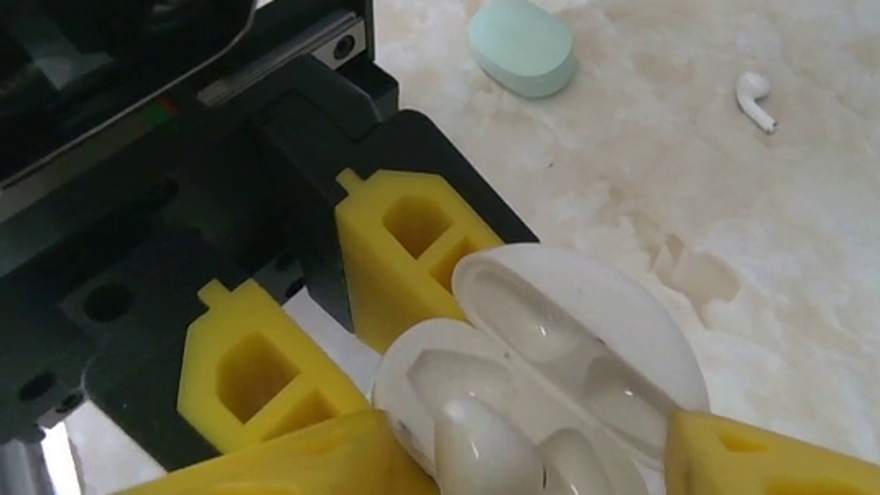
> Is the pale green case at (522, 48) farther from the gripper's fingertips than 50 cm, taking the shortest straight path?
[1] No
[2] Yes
1
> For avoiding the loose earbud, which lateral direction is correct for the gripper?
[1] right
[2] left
2
